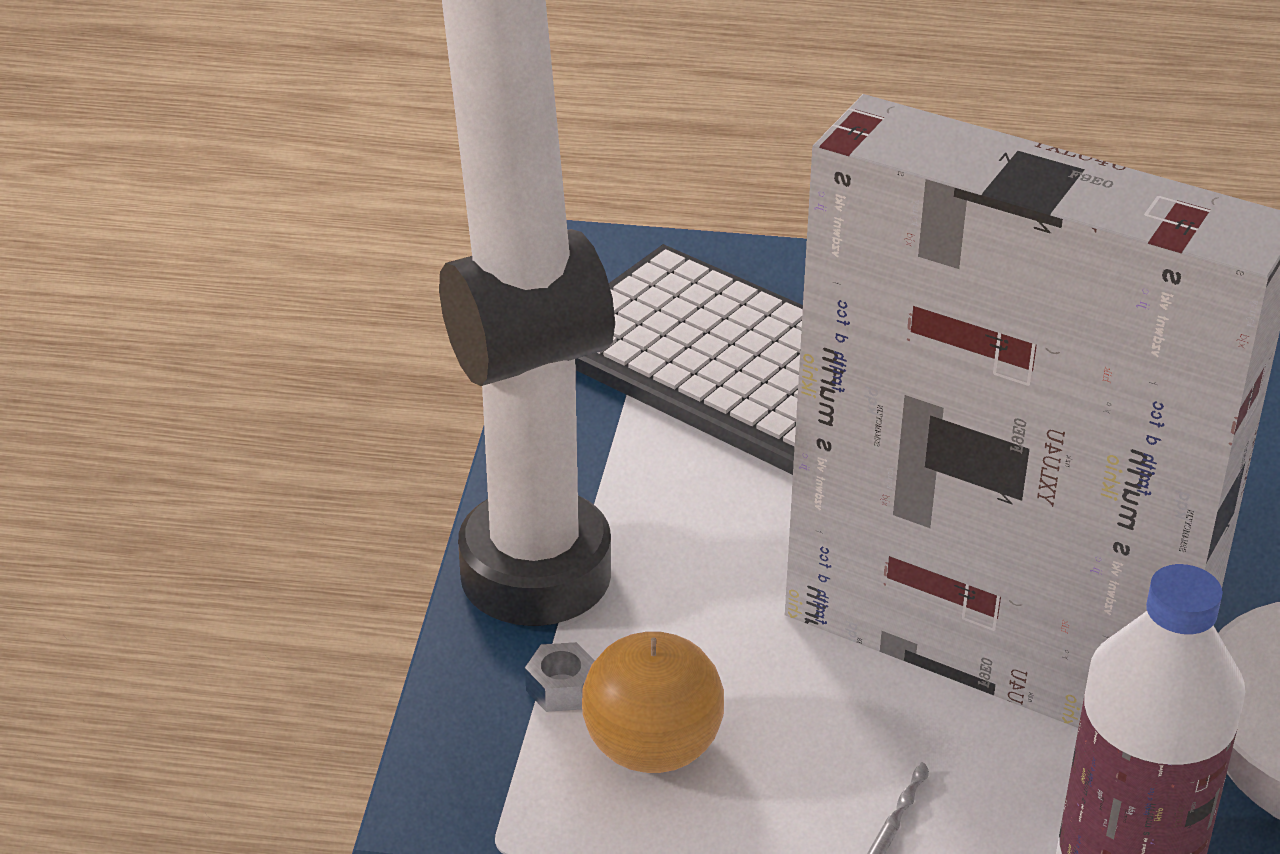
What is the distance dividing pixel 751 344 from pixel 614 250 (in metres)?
0.155

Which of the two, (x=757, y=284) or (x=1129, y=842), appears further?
(x=757, y=284)

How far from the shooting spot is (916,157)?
100.1 cm

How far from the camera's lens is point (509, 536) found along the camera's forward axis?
1.169 m

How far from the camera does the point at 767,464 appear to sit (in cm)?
129.2

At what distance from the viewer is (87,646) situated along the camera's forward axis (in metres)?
2.073

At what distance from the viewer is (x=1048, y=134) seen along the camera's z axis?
279.3 cm

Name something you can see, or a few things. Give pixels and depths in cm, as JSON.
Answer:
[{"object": "box", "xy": [1015, 396], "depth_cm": 103.0}]

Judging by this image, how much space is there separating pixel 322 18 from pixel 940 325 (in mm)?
2136

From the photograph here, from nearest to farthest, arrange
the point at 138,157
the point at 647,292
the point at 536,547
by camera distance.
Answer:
the point at 536,547
the point at 647,292
the point at 138,157

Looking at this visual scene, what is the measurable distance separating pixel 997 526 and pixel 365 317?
1.492 meters

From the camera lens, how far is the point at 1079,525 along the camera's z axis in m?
1.054

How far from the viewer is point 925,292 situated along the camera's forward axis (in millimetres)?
1023

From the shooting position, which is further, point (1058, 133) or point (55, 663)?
point (1058, 133)

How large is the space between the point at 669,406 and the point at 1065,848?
1.295 ft

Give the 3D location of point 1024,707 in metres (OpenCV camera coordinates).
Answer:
(0.197, 0.144, 1.140)

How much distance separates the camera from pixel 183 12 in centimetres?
303.6

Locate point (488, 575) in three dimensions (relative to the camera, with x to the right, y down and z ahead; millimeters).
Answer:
(-80, 78, 1170)
